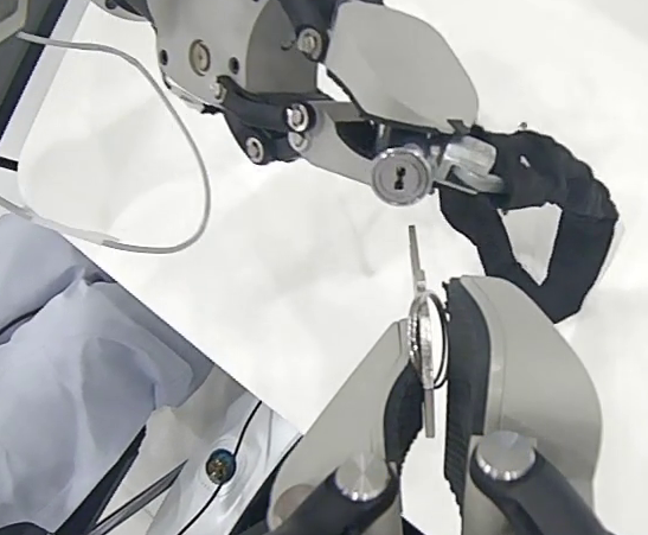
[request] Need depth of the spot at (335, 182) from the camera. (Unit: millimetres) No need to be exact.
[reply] 477
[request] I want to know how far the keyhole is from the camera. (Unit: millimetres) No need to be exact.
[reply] 177
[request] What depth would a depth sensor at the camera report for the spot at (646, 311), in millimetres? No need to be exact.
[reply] 345
